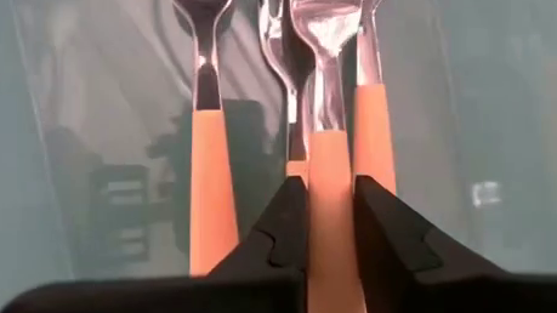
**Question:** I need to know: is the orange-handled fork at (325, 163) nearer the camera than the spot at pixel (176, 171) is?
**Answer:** yes

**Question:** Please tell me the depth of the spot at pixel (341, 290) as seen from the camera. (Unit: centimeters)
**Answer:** 9.6 centimeters

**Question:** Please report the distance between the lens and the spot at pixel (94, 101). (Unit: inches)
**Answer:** 5.1 inches

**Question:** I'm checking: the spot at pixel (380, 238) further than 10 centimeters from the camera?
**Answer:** no

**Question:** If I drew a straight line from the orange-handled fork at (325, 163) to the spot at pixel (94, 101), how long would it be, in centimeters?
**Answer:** 8.0 centimeters

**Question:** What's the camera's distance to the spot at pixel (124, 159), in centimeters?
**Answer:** 13.3 centimeters

